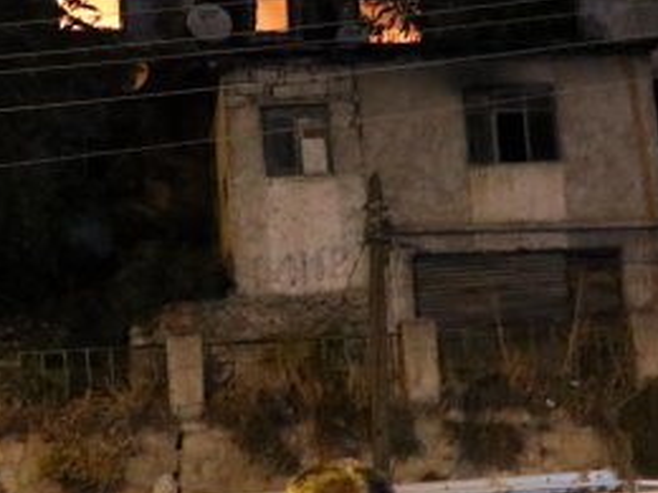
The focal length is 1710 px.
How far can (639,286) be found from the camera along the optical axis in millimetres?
31256

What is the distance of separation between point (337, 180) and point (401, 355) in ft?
26.7

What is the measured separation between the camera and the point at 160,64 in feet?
111

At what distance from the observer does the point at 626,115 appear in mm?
32224

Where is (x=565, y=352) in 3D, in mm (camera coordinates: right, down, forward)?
(3135, 1436, 23382)

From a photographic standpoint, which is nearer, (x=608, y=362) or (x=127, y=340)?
(x=608, y=362)

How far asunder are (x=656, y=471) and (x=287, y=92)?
11.4 metres

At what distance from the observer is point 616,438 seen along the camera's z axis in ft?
75.0

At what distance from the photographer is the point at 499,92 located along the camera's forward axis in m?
32.1

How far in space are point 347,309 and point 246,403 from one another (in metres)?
7.32

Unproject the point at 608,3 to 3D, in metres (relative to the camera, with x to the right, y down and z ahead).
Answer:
(5.82, -5.08, 37.53)

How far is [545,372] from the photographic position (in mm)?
23170

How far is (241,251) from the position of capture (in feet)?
98.8

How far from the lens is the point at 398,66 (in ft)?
103

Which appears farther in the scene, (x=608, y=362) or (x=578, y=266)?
(x=578, y=266)

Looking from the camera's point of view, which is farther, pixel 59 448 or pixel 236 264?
pixel 236 264

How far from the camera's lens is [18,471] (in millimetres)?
21683

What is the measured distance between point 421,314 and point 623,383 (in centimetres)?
761

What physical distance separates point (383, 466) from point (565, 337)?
4015 mm

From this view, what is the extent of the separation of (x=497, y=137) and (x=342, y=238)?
3699 millimetres

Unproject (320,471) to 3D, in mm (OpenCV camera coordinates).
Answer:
(-20, 517, 3929)
